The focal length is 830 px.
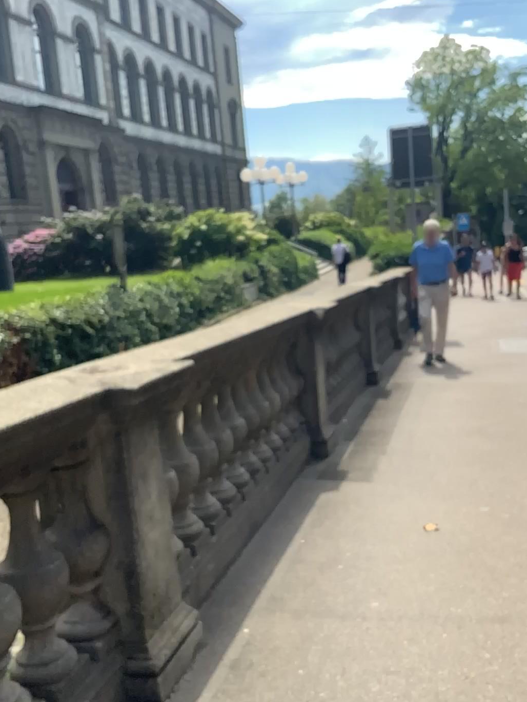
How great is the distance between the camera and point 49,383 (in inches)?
88.6

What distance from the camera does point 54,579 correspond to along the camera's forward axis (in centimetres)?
232

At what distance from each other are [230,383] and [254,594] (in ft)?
3.68

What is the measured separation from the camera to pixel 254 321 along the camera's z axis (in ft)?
13.5

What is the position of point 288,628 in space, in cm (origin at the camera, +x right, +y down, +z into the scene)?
(9, 105, 309)

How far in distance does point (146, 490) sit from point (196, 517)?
86cm

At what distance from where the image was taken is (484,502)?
4.50 meters

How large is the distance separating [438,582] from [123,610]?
1.45 meters

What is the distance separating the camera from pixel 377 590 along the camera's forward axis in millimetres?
3420

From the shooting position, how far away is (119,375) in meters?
2.52

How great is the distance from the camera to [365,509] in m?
4.46

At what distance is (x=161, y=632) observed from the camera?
2.80m

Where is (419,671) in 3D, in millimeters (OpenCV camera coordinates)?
(526, 1083, 2752)

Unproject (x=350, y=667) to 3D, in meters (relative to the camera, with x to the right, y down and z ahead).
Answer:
(0.30, 1.08, 2.80)

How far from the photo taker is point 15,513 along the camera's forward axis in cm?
224
